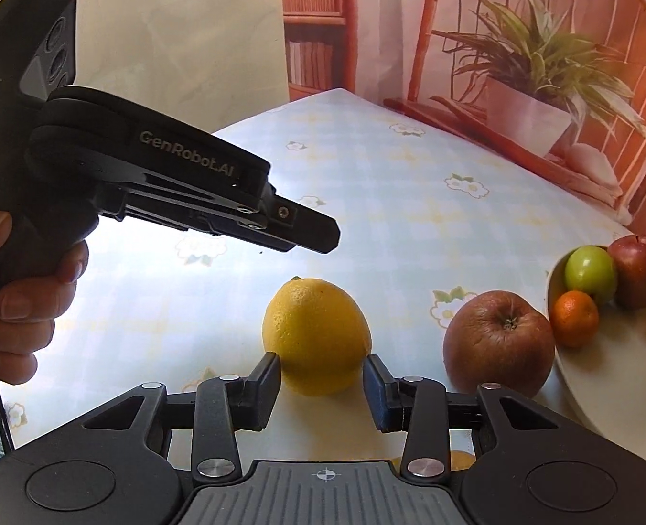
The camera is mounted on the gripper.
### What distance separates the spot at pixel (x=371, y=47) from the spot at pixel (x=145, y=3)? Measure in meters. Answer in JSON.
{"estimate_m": 0.619}

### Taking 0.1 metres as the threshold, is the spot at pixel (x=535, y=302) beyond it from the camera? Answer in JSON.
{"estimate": true}

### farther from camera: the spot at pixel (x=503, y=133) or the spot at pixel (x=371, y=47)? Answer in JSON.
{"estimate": "spot at pixel (x=371, y=47)"}

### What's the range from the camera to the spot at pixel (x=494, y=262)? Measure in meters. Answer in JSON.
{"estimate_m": 0.265}

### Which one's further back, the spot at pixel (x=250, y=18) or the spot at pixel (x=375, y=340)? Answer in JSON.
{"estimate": "spot at pixel (x=250, y=18)"}

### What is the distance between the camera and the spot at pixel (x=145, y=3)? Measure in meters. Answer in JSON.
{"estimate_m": 0.649}

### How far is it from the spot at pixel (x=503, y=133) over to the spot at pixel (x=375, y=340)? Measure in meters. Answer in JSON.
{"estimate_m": 0.432}

